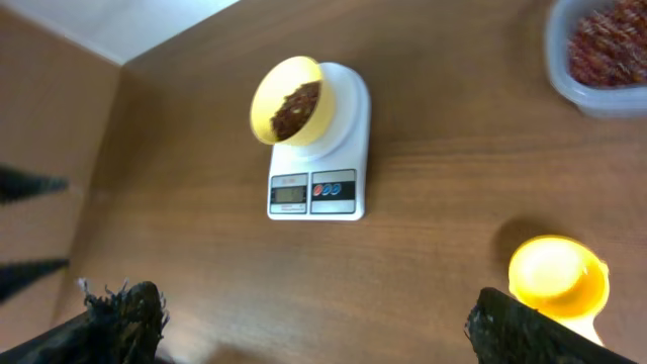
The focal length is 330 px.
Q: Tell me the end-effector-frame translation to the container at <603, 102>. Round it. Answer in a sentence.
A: The move is 21 centimeters to the right, 2 centimeters up and 17 centimeters forward.
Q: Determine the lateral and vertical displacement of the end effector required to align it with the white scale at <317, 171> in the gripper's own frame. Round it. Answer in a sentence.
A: The in-plane displacement from the gripper axis to the white scale at <317, 171> amounts to 1 centimeter to the left and 10 centimeters down.
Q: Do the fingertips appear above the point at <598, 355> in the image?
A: Yes.
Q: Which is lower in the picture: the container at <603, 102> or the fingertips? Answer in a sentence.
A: The fingertips are lower in the picture.
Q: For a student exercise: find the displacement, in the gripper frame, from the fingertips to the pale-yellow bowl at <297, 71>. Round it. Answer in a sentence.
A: Head 3 centimeters to the left, 2 centimeters up and 39 centimeters forward.
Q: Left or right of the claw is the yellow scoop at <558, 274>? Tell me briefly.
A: Right, as far as I can tell.
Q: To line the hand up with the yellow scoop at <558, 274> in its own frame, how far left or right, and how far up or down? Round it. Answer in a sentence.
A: To line the gripper up with the yellow scoop at <558, 274> in its own frame, it should move 20 centimeters to the right and 11 centimeters down.
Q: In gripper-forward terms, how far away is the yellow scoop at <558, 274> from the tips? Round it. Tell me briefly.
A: 15 centimeters or so.
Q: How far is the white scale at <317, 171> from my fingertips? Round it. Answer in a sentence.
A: The white scale at <317, 171> is 35 centimeters away.
